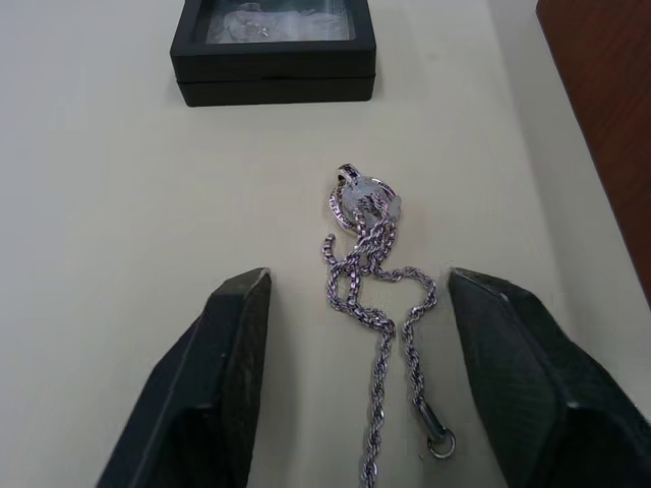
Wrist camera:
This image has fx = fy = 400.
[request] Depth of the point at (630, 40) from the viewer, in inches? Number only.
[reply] 4.4
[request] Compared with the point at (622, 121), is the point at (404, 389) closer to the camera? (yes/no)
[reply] Yes
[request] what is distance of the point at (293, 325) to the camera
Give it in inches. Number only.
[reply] 3.8
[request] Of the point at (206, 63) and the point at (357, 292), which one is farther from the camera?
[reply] point at (206, 63)
